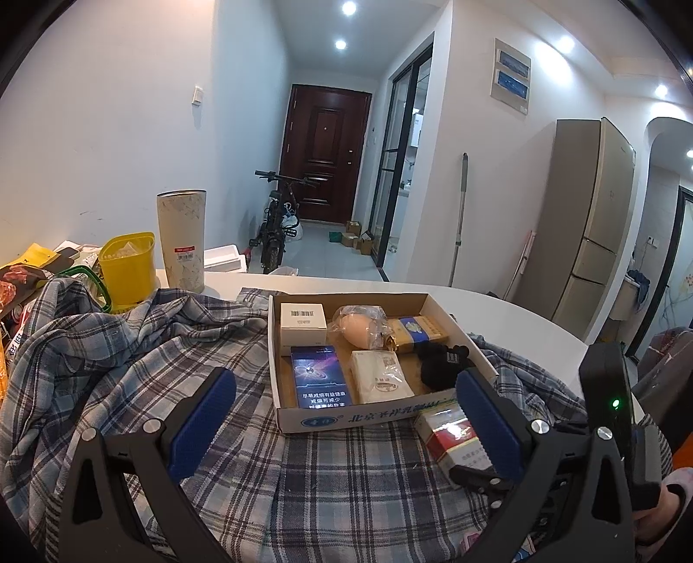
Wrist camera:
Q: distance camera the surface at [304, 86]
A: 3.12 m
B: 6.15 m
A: A: 3.12 m
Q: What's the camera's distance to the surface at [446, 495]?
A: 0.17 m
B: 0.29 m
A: A: 0.17 m
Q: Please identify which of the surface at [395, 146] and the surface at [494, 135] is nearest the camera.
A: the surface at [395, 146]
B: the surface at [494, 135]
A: B: the surface at [494, 135]
